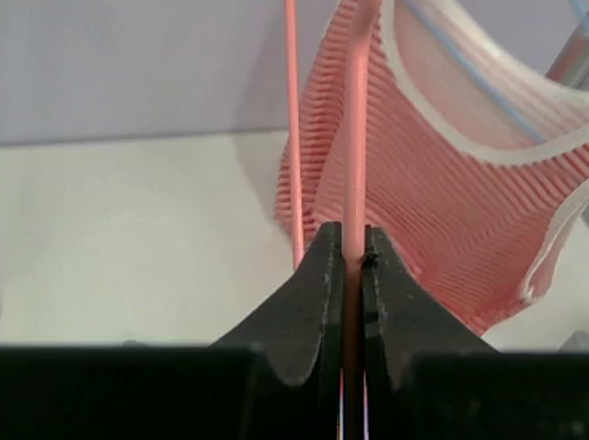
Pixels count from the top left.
Find the distance between the spot at pixel (x=297, y=31) and the camera. In cm, please. Round it. Leave out the unit.

71

Less than 100 cm between the lens and the spot at pixel (x=77, y=335)?

yes

How far back from the lens is the spot at pixel (x=527, y=311) (cm)? Round it. Leave out the unit.

75

How far does the camera sit from the spot at pixel (x=182, y=412) (cm)? Round it. Leave out the unit.

4

how far away is the spot at pixel (x=77, y=335) from the spot at pixel (x=482, y=195)
In cm, please. Round it. Leave out the unit.

39

Roughly how far is the spot at pixel (x=561, y=11) from the spot at pixel (x=527, y=311) in the actual scene (cm)? Round it. Leave out the unit.

43

What distance separates the spot at pixel (x=403, y=141) from the camera (cm)? Round it. Leave out the unit.

58

